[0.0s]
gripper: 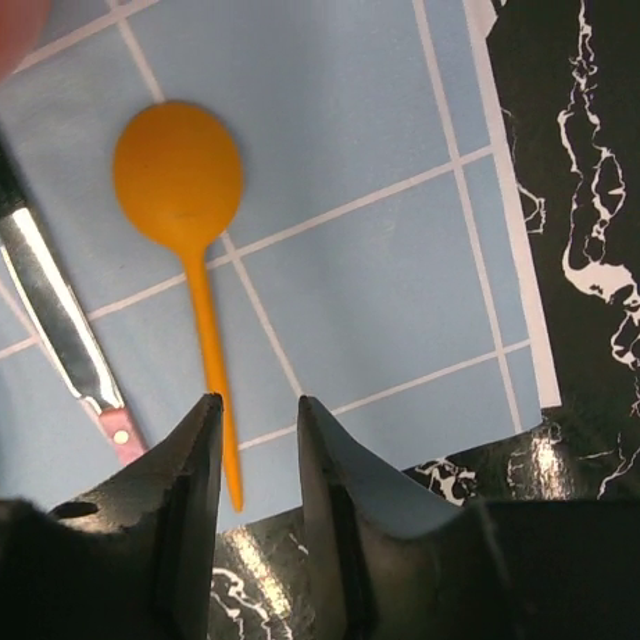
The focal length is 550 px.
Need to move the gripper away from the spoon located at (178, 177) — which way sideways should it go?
Right.

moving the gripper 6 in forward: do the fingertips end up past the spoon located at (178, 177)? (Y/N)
Y.

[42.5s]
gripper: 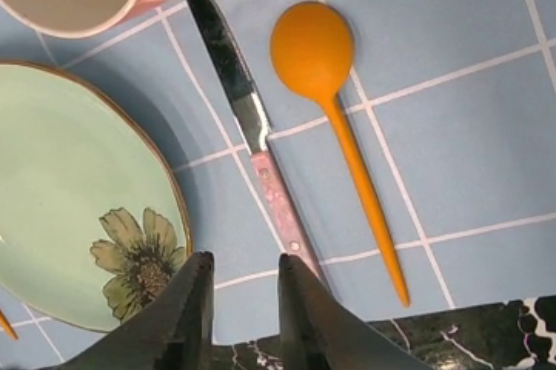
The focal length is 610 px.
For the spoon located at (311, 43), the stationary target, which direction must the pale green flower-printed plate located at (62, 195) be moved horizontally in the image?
Right.

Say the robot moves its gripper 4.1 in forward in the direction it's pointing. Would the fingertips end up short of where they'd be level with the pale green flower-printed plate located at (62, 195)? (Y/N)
Y.

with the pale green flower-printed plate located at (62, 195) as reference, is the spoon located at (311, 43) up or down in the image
Up.

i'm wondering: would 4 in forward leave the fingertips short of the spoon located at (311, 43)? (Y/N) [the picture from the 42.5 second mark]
Y.

